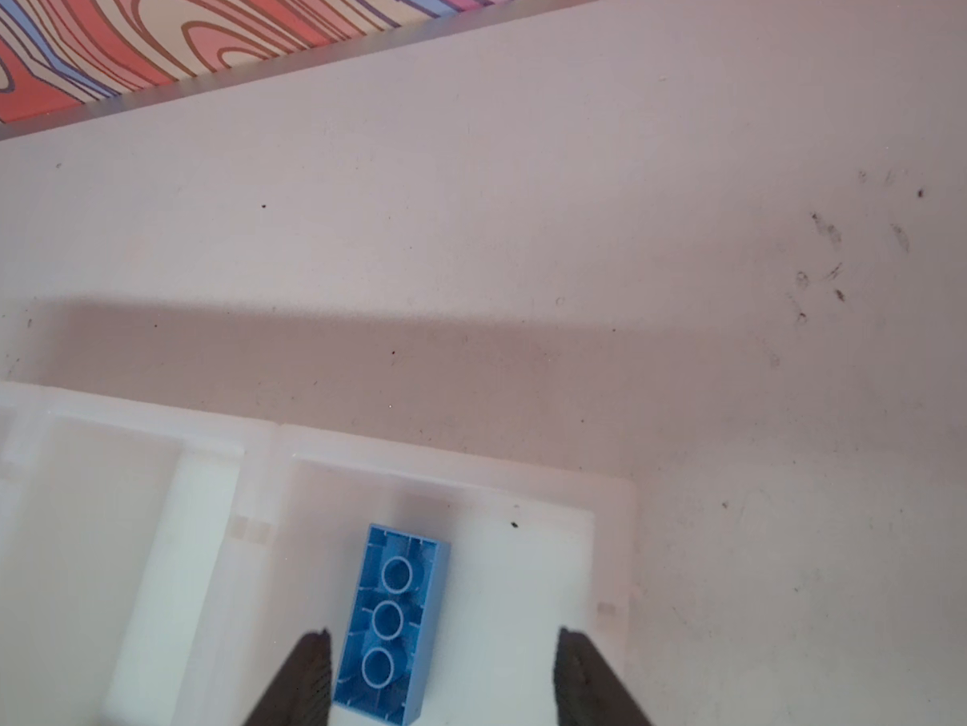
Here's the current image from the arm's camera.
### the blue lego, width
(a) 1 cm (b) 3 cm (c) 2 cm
(b)

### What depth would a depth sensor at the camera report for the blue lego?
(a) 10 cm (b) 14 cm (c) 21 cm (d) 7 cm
(c)

